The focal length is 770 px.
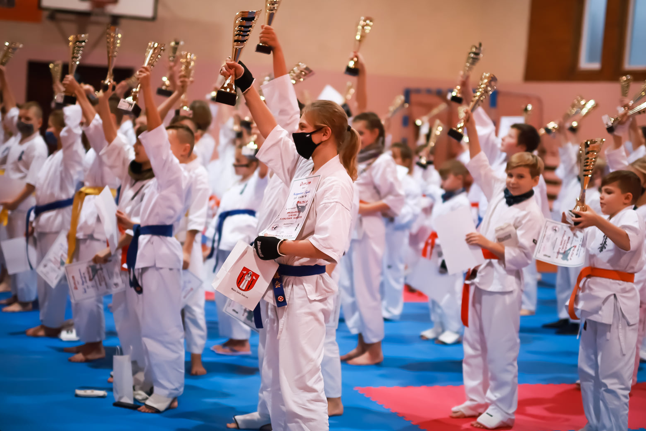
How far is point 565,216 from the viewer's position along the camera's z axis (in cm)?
414

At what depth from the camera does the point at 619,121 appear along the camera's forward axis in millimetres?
4953

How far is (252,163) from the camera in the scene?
5.52m

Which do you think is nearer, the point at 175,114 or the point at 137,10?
the point at 175,114

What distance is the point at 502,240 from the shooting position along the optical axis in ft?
13.9

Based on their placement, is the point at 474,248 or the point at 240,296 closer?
the point at 240,296

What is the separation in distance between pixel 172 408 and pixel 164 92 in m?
1.78

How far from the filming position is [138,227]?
4.24m

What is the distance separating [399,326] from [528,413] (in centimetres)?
245

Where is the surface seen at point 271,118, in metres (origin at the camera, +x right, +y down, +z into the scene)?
(-0.22, -0.42, 3.33)

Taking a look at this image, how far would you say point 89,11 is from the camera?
12.8 m

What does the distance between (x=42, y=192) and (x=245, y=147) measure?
1677 millimetres

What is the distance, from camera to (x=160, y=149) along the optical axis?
3.91 m

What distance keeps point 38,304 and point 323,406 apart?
14.3 ft

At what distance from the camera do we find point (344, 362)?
5.57 metres

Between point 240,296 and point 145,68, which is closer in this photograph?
point 240,296

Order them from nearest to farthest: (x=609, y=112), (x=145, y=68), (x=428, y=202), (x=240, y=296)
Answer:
(x=240, y=296), (x=145, y=68), (x=428, y=202), (x=609, y=112)

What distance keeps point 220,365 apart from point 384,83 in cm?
1059

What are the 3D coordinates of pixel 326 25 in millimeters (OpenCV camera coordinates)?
(64, -3600, 14619)

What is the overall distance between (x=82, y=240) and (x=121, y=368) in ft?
4.42

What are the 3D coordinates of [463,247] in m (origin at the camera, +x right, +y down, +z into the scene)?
(0.81, 0.19, 4.39)

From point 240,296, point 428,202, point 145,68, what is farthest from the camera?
point 428,202

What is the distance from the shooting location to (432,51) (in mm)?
15488
